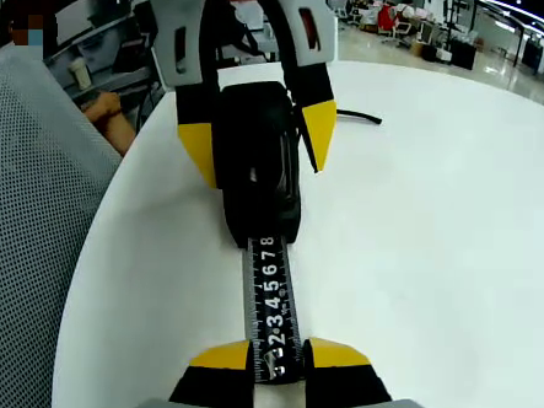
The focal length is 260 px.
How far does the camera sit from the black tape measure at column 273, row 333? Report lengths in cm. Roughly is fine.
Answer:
Roughly 12 cm.
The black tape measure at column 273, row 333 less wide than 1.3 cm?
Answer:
No.
